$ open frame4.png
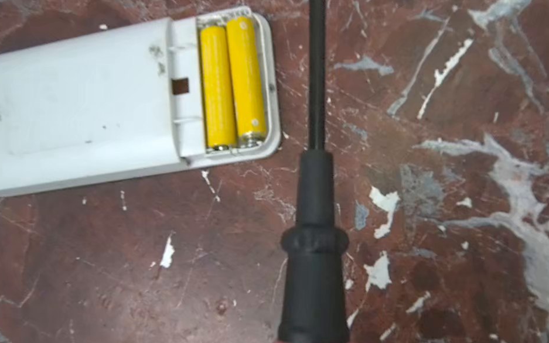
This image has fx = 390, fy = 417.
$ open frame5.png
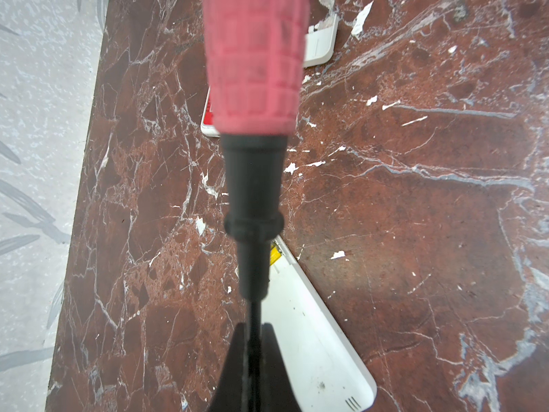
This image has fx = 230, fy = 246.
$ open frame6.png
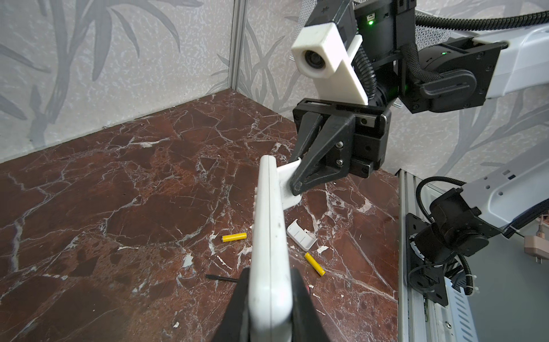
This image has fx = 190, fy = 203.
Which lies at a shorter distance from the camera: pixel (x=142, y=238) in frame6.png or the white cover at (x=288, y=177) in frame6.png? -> The white cover at (x=288, y=177) in frame6.png.
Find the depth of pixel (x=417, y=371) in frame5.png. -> About 6.0 inches.
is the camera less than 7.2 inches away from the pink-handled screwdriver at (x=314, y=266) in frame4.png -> Yes.
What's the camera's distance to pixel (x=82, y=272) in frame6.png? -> About 10.3 inches.
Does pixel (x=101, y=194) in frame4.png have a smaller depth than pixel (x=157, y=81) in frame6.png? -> Yes.
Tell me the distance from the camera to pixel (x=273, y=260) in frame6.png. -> About 3.1 inches.
